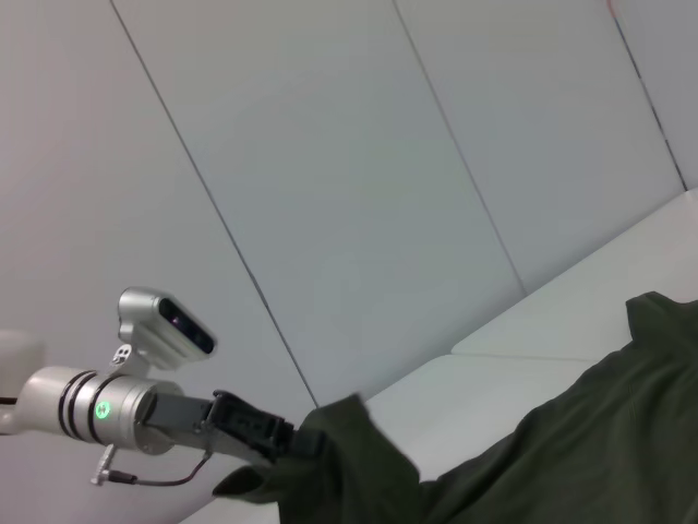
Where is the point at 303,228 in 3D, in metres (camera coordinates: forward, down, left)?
(0.926, -0.051, 0.071)

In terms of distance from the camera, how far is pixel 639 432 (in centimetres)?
50.1

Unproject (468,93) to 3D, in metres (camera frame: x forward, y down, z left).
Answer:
(1.043, -0.269, -0.179)

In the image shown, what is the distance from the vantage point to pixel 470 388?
0.783 meters

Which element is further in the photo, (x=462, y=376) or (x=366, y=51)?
(x=366, y=51)

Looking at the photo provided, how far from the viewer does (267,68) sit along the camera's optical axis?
0.915m

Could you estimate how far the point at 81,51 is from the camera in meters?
0.820

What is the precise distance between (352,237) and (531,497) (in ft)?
1.737

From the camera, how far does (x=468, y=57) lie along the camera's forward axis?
41.00 inches

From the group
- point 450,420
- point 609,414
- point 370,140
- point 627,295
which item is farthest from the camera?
point 370,140

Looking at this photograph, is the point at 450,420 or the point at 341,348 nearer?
the point at 450,420

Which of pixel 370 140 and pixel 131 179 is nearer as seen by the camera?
pixel 131 179

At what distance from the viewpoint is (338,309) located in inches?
36.97

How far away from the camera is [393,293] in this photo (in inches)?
38.43

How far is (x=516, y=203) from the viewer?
1.074 m

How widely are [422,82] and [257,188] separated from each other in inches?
12.31

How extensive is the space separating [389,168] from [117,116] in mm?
384

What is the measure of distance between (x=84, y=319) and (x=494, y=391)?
0.492m

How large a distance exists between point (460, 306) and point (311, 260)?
255 mm

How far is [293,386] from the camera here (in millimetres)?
904

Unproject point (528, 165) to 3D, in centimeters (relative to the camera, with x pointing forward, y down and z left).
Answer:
(108.4, -16.2, -28.4)

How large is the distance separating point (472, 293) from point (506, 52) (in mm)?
389

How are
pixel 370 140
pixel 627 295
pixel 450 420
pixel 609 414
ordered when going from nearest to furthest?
pixel 609 414 < pixel 450 420 < pixel 627 295 < pixel 370 140
